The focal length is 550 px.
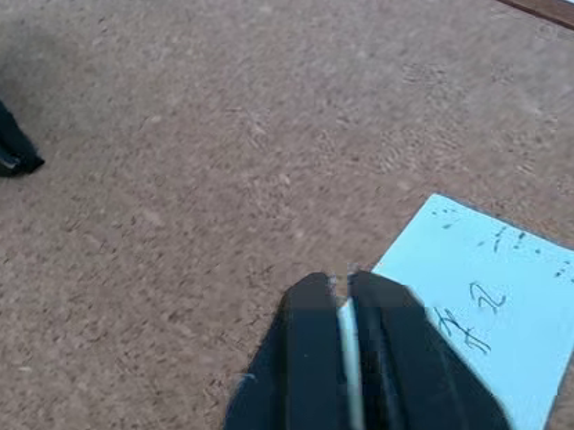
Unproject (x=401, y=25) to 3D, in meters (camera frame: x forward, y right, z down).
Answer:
(0.229, 0.048, -0.079)

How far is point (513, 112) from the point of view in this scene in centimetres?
18.8

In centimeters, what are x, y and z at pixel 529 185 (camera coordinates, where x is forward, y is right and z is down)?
(16.3, 7.3, -0.9)

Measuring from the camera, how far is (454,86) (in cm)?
19.9

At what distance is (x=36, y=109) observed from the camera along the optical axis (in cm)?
19.1

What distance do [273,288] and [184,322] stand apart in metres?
0.02

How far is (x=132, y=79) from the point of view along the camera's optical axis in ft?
0.67

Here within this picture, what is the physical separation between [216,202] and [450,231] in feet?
0.22

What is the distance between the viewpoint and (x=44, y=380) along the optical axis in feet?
0.39

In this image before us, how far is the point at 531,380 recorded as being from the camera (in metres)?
0.12

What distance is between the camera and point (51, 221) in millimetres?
154

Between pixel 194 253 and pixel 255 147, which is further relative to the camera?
pixel 255 147

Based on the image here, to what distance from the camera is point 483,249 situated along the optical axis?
0.480ft

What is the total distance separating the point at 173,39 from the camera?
0.732 feet

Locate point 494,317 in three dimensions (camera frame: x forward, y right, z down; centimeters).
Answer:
(13.1, 5.1, 2.5)

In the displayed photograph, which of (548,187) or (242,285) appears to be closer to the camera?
(242,285)

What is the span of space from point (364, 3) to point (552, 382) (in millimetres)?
182

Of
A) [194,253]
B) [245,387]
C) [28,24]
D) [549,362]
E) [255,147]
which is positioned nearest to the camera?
[245,387]

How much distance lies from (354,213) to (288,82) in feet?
0.23

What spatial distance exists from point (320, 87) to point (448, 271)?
3.49 inches

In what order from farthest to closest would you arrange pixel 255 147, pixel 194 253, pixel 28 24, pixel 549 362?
pixel 28 24 > pixel 255 147 > pixel 194 253 > pixel 549 362

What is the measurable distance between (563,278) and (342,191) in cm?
6.4

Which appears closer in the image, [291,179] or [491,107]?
[291,179]
